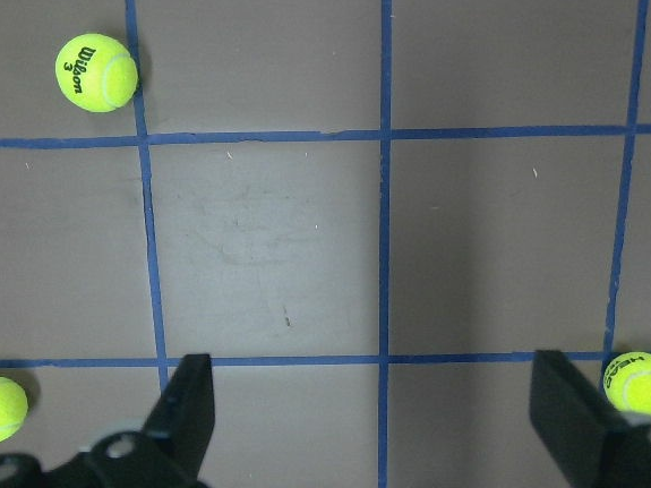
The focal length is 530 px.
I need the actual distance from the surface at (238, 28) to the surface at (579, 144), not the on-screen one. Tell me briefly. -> approx 13.7 in
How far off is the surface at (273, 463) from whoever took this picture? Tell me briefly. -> 23.6 in from the camera.
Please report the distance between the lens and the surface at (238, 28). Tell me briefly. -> Roughly 19.5 in from the viewpoint.
